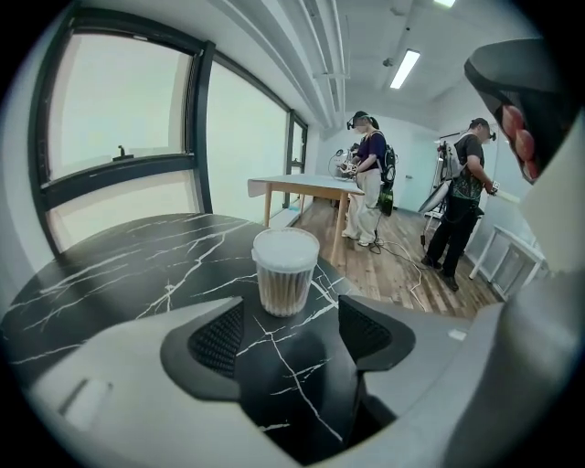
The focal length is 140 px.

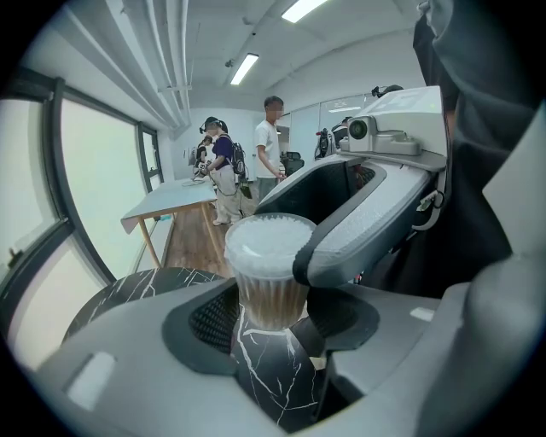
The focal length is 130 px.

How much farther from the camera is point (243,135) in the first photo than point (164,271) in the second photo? 781 millimeters.
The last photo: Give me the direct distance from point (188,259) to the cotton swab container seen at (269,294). 1733 millimeters.
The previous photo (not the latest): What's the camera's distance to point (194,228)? 286 millimeters.
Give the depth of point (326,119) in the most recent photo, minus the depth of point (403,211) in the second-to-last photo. -877 millimeters.
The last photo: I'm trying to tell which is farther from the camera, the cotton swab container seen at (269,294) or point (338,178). Point (338,178).
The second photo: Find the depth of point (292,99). 3012 millimeters.
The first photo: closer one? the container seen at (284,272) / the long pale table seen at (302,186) The container.
